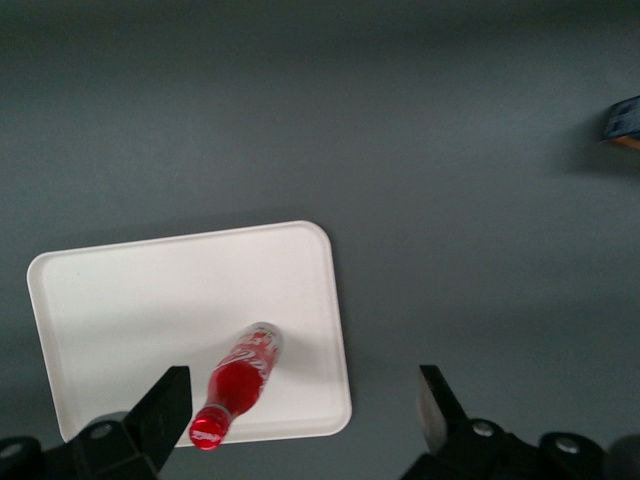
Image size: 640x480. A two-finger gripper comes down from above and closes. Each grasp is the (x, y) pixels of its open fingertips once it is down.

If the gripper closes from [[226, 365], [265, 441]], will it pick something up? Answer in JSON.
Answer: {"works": false, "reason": "slips"}

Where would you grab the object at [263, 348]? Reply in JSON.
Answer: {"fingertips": [[197, 389], [251, 419]]}

